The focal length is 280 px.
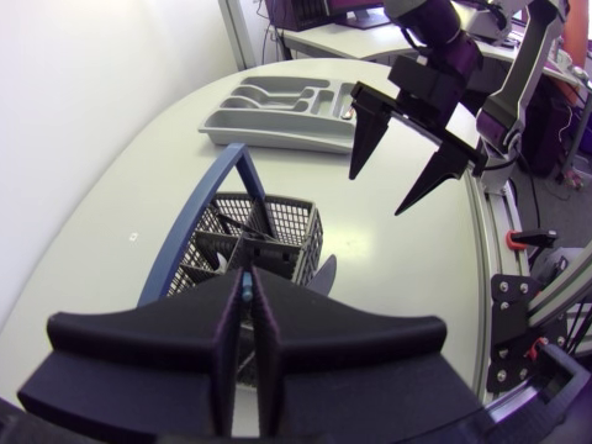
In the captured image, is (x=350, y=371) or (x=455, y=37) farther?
(x=455, y=37)

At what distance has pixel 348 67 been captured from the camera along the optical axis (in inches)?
32.36

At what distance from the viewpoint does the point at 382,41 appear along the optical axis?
983 mm

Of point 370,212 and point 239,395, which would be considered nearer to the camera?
point 239,395

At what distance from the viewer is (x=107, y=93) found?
0.603 meters

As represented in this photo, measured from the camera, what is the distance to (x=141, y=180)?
0.588 m

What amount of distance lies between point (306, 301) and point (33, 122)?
2.391 ft

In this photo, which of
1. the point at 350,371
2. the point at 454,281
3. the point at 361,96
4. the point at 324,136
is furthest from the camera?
the point at 324,136

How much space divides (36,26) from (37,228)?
51.6 cm

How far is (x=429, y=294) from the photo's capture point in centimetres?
36.2

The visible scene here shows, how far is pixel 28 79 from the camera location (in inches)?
13.82

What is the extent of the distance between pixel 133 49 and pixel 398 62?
2.772 feet

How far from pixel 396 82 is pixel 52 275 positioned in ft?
2.301

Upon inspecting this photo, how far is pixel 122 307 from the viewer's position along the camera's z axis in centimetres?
38.9

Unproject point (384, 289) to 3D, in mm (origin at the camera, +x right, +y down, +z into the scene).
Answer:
(127, 95, 377)

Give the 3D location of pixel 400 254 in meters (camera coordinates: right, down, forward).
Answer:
(0.161, 0.051, 0.407)

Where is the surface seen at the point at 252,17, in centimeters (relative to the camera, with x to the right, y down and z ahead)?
(-18.5, -107.0, 117.4)

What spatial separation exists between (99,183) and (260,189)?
21.87 inches

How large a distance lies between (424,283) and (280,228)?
0.744 ft

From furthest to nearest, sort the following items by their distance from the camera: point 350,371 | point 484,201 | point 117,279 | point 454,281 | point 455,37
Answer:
point 117,279
point 484,201
point 454,281
point 455,37
point 350,371

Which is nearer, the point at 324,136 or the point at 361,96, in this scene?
the point at 361,96

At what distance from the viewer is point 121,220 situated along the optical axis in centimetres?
51.6

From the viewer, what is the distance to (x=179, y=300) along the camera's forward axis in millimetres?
63
